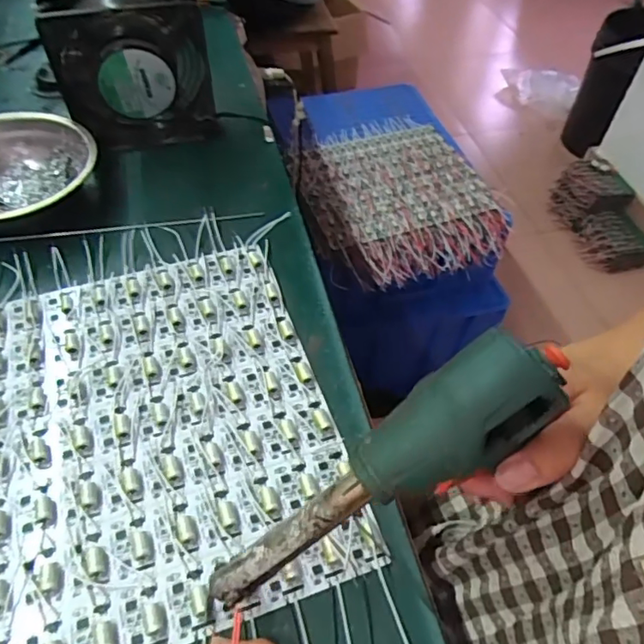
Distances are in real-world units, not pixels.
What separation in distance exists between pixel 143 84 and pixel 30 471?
316 mm

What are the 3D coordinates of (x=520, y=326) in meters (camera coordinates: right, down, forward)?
(0.552, 0.011, 1.521)

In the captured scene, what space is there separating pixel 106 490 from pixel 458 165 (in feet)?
2.721

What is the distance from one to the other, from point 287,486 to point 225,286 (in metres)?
0.154

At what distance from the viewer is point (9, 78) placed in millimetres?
563

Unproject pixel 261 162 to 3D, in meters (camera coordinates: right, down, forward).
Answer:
(-0.055, -0.145, 0.494)

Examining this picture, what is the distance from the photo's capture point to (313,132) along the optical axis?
102.7 cm

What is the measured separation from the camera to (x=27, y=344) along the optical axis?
352 mm

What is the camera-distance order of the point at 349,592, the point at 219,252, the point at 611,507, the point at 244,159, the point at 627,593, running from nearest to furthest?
the point at 627,593 → the point at 611,507 → the point at 349,592 → the point at 219,252 → the point at 244,159

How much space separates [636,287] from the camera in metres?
1.552

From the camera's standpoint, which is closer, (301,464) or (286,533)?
(286,533)

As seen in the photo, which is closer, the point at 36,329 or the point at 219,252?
the point at 36,329

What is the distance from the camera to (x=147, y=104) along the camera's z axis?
46.3cm

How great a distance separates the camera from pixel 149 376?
338mm

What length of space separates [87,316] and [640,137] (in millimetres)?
1561

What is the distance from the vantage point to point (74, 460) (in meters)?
0.307

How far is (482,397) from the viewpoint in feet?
0.697

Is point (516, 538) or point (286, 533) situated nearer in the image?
point (286, 533)

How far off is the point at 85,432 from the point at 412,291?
0.759m

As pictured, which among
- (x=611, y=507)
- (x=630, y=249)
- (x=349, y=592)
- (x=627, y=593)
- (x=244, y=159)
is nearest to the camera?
(x=627, y=593)

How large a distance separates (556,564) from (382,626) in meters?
0.086

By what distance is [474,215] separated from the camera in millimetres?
879

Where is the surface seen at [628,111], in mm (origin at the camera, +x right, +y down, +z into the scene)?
(832, -574, 1478)
